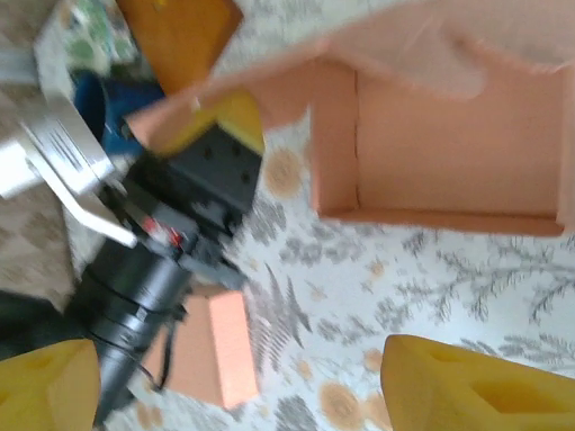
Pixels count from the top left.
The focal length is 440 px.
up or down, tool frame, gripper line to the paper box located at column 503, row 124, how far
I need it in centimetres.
Up 0.4cm.
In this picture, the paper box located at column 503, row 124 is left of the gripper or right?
Right.
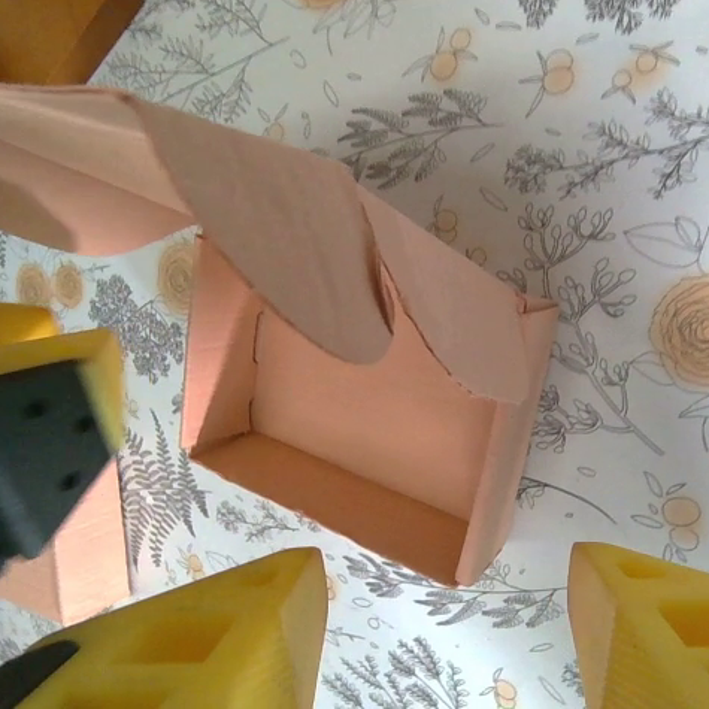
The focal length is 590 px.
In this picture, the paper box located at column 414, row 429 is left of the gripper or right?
Left.
